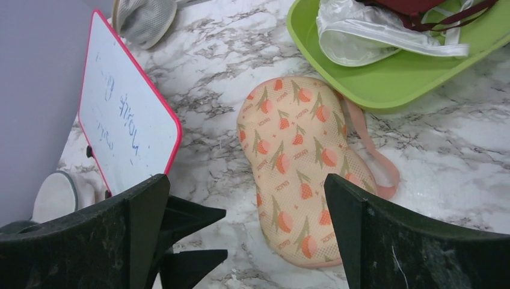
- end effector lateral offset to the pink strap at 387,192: 19.5cm right
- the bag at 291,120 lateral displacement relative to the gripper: 6.6cm right
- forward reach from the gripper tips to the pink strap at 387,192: 10.4cm
